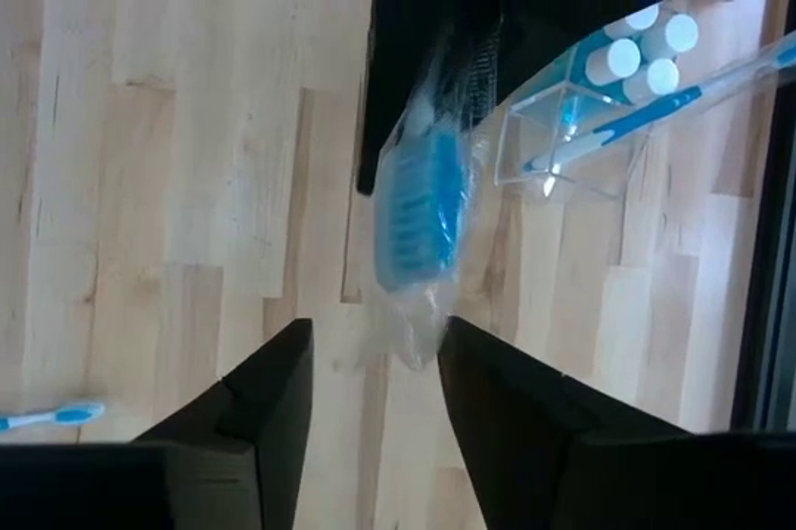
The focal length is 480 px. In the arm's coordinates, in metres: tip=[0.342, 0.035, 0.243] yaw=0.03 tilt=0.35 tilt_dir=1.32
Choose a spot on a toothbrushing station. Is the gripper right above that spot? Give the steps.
Toothbrushing station: pixel (578, 118)
Where the gripper would land: (386, 342)
Offset right in the picture: about 0.174 m
Offset up in the picture: about 0.110 m
Picture right, in the arm's axes = (cos(yaw), sin(yaw)) = (cos(0.03), sin(0.03)) = (1.000, 0.030)
Picture up, in the arm's axes = (-sin(yaw), cos(yaw)) = (-0.030, 1.000)
Move = offset right * picture right + offset up * picture up = 0.174 * (1.000, 0.030) + 0.110 * (-0.030, 1.000) = (0.171, 0.115) m
Target = tip + move = (0.342, 0.035) + (0.171, 0.115) = (0.513, 0.150) m
Distance to move = sqrt(0.171^2 + 0.115^2) = 0.206 m
Lined up (within 0.02 m)? 0.206 >= 0.02, so no
